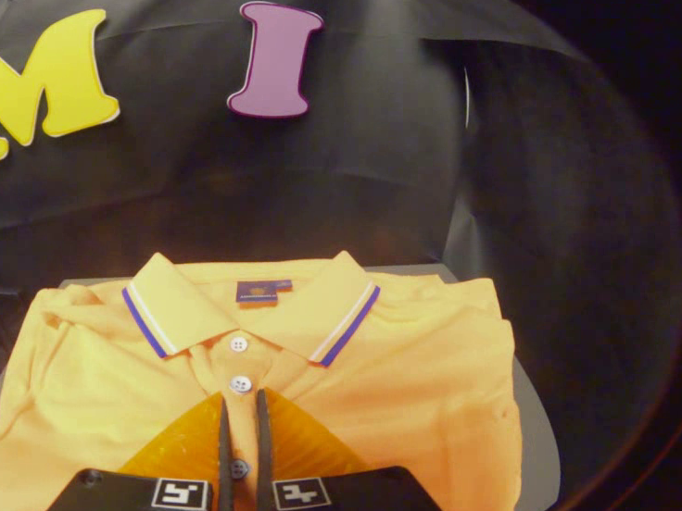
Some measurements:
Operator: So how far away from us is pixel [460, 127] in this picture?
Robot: Approx. 0.507 m
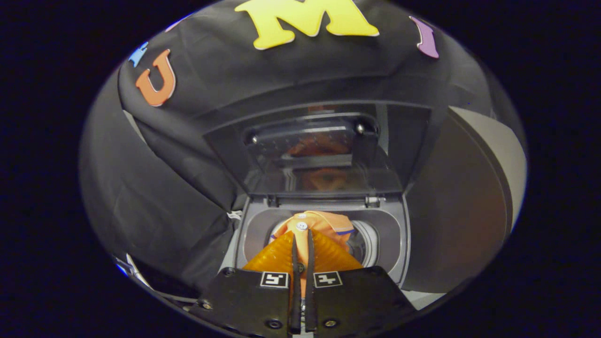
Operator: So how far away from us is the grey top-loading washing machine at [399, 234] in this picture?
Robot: Approx. 0.211 m
